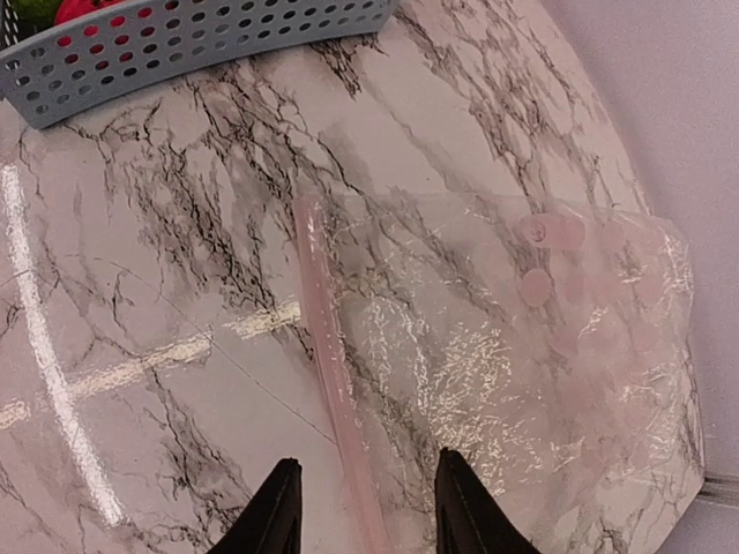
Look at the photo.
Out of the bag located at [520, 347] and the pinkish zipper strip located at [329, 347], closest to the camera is the pinkish zipper strip.
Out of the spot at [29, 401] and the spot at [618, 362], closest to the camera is the spot at [29, 401].
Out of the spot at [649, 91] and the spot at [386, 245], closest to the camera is the spot at [386, 245].
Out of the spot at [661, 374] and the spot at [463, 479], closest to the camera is the spot at [463, 479].
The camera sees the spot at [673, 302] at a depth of 14.2 in.
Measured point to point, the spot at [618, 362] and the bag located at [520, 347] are 5.1 in apart.
